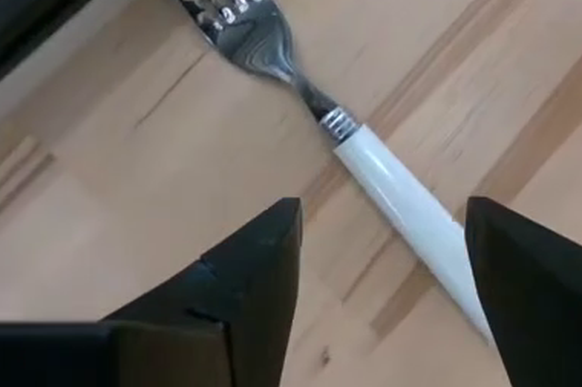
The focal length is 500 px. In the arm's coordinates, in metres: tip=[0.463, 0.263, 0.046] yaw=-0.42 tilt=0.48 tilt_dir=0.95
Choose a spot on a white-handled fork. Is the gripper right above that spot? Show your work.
White-handled fork: pixel (380, 184)
Spot straight below the gripper: (364, 213)
Error right in the image ≈ 0.005 m
Error up in the image ≈ 0.009 m
Image right, in the arm's axes = (cos(yaw), sin(yaw)) = (cos(-0.42), sin(-0.42)) = (0.913, -0.408)
Image up, in the arm's axes = (-sin(yaw), cos(yaw)) = (0.408, 0.913)
Move = error right × image right + error up × image up = 0.005 × (0.913, -0.408) + 0.009 × (0.408, 0.913) = (0.008, 0.006) m
New position = tip + move = (0.463, 0.263) + (0.008, 0.006) = (0.471, 0.269) m
Length of the move = √(0.008² + 0.006²) = 0.010 m
Lined up (within 0.02 m)? 0.010 < 0.02, so yes
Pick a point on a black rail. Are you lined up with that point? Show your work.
Black rail: pixel (20, 0)
Spot straight below the gripper: (364, 213)
Error right in the image ≈ -0.094 m
Error up in the image ≈ 0.056 m
Image right, in the arm's axes = (cos(yaw), sin(yaw)) = (cos(-0.42), sin(-0.42)) = (0.913, -0.408)
Image up, in the arm's axes = (-sin(yaw), cos(yaw)) = (0.408, 0.913)
Move = error right × image right + error up × image up = -0.094 × (0.913, -0.408) + 0.056 × (0.408, 0.913) = (-0.063, 0.089) m
New position = tip + move = (0.463, 0.263) + (-0.063, 0.089) = (0.400, 0.352) m
Length of the move = √((-0.063)² + 0.089²) = 0.109 m
Lined up (within 0.02 m)? 0.109 ≥ 0.02, so no
